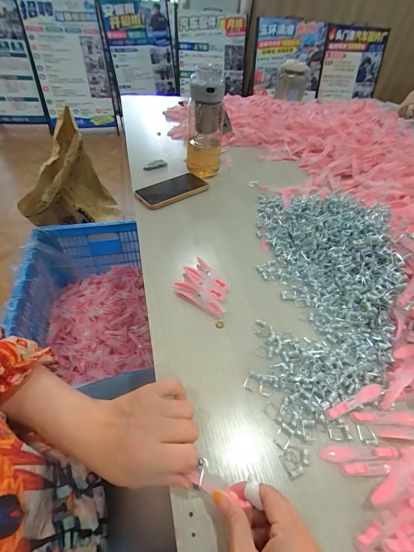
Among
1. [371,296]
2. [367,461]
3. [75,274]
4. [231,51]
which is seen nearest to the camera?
[367,461]

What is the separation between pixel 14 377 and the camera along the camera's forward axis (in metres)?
0.289

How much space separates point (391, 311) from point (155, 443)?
0.347 m

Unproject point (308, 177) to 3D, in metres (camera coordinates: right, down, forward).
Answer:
(0.256, -0.249, 0.670)

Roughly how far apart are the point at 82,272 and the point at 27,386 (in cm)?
93.5

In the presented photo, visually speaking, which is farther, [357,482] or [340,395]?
[340,395]

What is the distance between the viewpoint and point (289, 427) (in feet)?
0.939

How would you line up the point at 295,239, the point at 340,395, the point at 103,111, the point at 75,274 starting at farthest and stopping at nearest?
the point at 103,111, the point at 75,274, the point at 295,239, the point at 340,395

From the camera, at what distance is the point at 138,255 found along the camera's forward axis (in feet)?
3.832

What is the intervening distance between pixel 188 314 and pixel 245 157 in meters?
0.538

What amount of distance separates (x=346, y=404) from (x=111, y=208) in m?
1.486

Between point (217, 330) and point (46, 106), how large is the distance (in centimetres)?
271.1

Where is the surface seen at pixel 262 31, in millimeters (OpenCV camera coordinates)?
(422, -1867, 2026)

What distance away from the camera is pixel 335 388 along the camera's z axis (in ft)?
1.025

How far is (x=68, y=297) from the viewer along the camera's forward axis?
1055 millimetres

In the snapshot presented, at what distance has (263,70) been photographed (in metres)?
2.085

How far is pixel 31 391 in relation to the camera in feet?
0.928

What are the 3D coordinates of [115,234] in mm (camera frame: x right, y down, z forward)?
(-368, -166, 1071)

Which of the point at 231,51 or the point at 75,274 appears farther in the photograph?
the point at 231,51

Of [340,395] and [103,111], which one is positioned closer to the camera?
[340,395]

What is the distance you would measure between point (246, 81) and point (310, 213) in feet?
7.694

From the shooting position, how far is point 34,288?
858 millimetres

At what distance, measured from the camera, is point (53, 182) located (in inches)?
40.31
